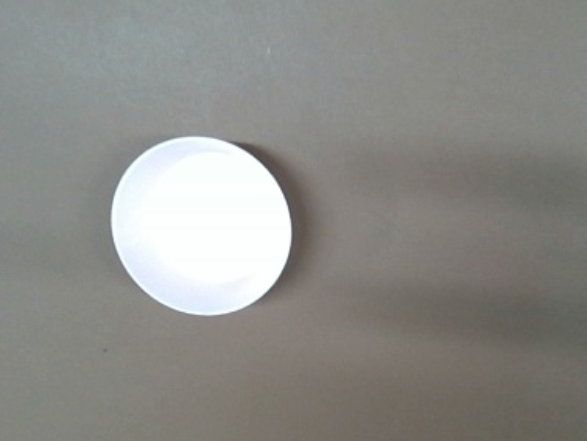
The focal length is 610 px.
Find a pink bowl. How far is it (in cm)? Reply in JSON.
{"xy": [201, 226], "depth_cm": 44.2}
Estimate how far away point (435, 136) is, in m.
0.42
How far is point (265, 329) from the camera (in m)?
0.47
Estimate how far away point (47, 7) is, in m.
0.41
